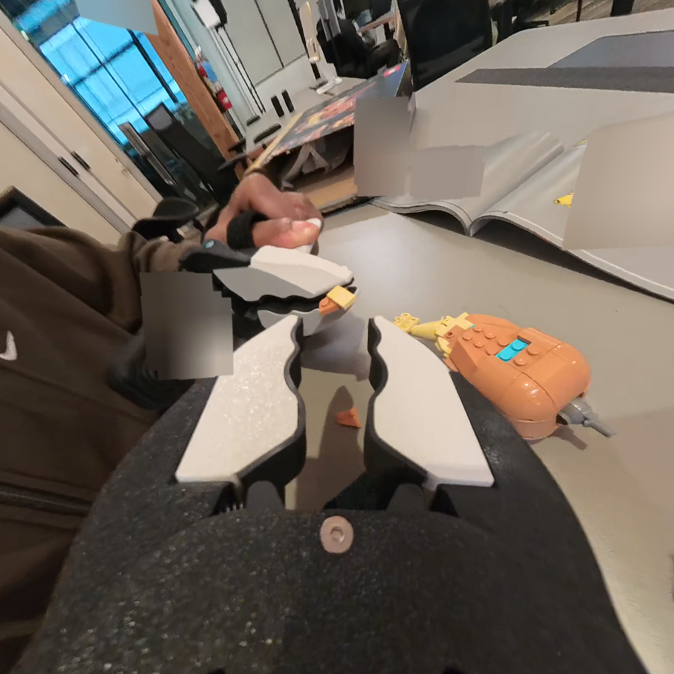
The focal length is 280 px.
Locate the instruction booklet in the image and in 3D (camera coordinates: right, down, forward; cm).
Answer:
[517, 189], at (16.0, -13.0, 25.0)

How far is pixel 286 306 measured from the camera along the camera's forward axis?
17.9cm

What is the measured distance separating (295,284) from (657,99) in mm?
428

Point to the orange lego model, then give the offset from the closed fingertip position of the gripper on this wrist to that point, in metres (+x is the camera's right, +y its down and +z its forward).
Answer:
[510, 368], offset (0.081, 0.023, -0.014)

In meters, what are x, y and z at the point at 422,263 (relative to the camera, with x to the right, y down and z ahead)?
(0.084, -0.072, 0.278)

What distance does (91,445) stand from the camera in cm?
19.9

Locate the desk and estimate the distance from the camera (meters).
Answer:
(419,262), 0.280 meters

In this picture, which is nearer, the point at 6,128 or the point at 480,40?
the point at 480,40

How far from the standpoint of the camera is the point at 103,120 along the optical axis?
3.82 meters

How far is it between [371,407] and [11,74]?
417.1cm

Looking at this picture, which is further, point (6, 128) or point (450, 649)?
point (6, 128)

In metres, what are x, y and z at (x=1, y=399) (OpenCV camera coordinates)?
(-0.198, 0.037, 0.167)

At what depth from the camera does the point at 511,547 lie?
5.2 centimetres

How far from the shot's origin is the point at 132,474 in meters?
0.06

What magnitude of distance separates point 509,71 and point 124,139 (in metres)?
5.12

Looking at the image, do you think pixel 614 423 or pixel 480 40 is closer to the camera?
pixel 614 423

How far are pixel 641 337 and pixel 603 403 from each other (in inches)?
1.95

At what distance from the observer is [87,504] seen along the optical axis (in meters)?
0.18

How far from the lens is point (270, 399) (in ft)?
0.27

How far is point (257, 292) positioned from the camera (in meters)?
0.17
